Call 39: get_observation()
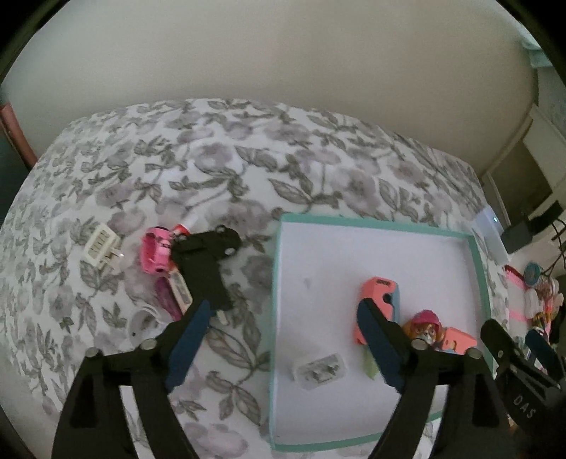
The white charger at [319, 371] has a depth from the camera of 14.6 cm.
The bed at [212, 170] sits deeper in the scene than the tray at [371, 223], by 5.0 cm.
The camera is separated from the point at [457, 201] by 29.9 cm.
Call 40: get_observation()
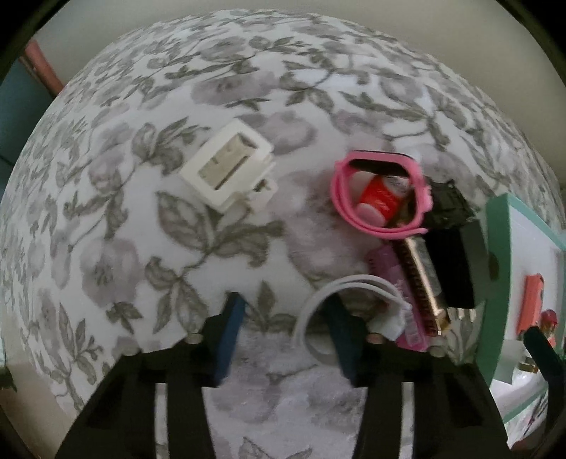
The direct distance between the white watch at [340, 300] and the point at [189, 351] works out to 7.8 cm.
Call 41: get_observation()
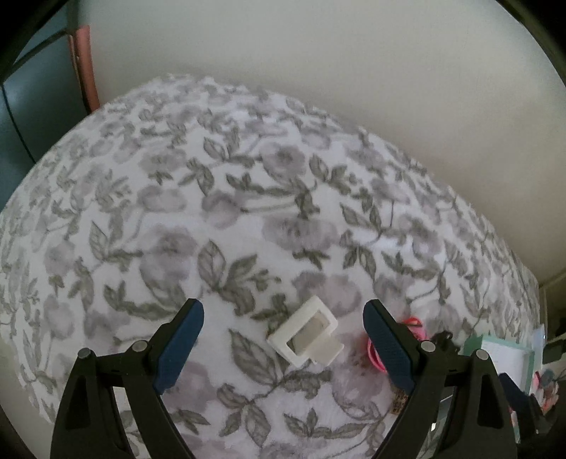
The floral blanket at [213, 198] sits 23.1 cm from the camera.
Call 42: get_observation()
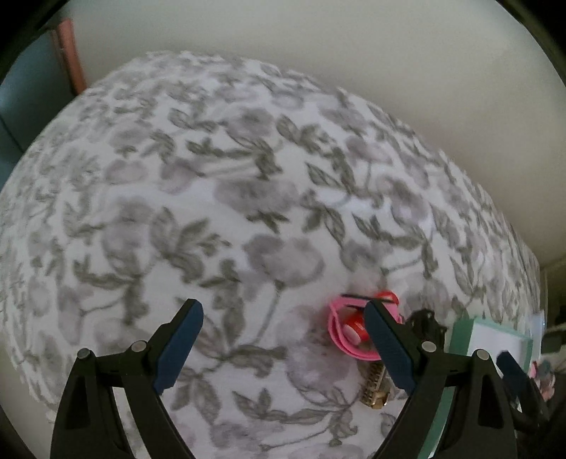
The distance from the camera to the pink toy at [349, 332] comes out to 15.3 cm.
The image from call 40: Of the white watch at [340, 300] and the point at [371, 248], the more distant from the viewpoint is the point at [371, 248].
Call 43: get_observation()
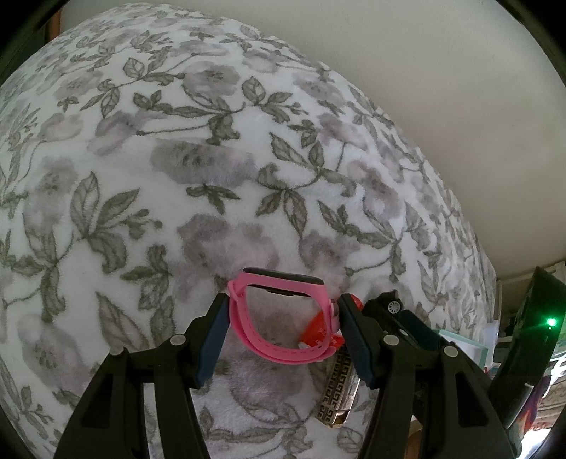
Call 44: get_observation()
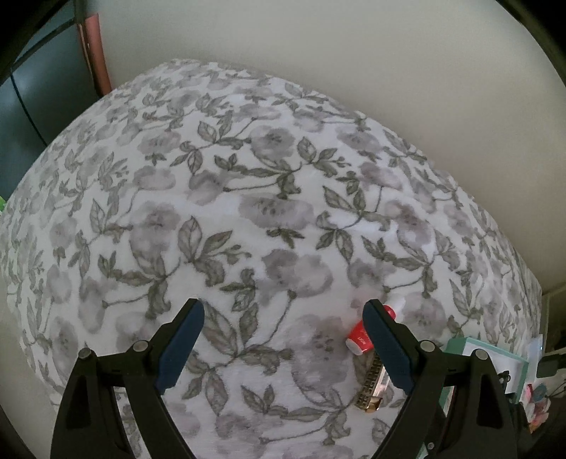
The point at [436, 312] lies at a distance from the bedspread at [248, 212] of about 24.8 cm.
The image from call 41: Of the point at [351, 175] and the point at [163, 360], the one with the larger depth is the point at [351, 175].
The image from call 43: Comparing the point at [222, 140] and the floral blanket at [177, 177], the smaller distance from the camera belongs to the floral blanket at [177, 177].
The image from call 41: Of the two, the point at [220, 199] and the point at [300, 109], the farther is the point at [300, 109].
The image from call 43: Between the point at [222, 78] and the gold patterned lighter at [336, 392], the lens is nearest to the gold patterned lighter at [336, 392].
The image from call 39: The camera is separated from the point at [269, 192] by 27.0 cm.
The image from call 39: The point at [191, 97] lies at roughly 40.7 cm from the camera.
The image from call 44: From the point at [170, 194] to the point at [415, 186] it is 33.5 cm.
